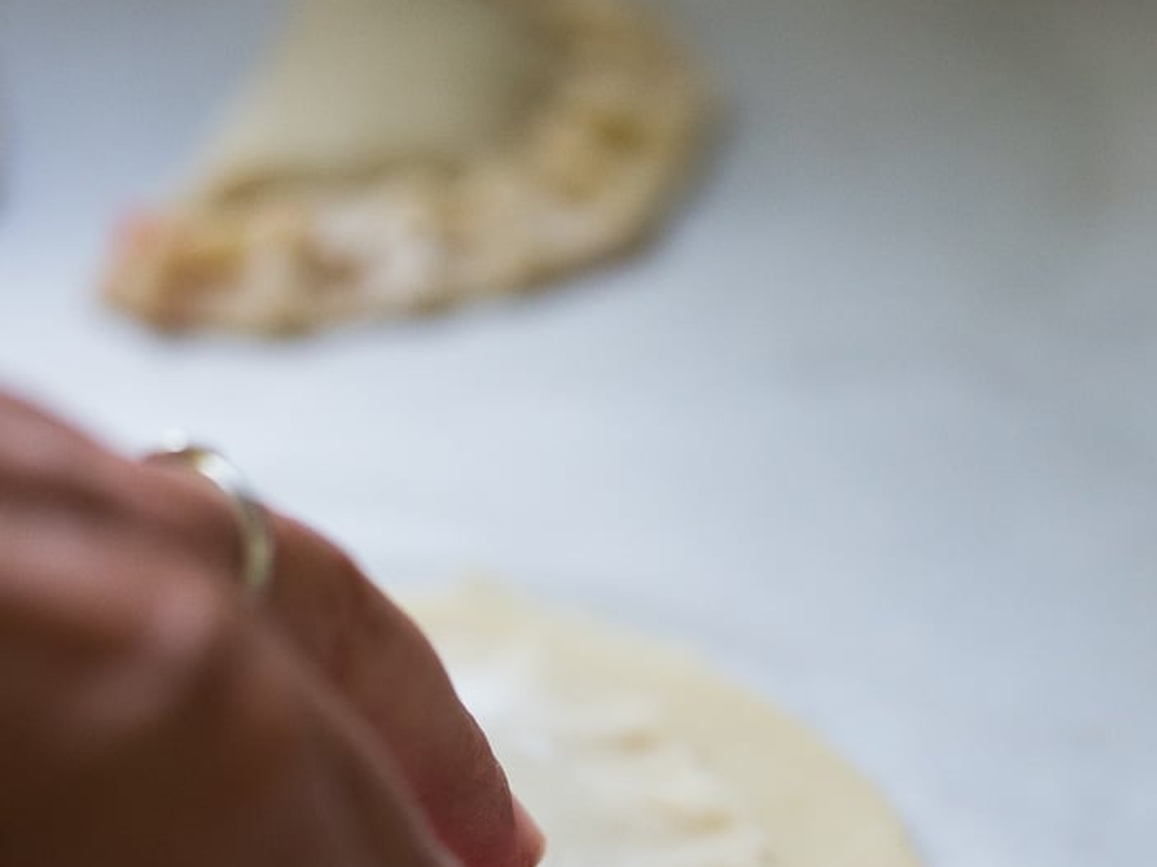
How far away does the silver ring sit from the point where this was shot? (in inches) Just the number. 13
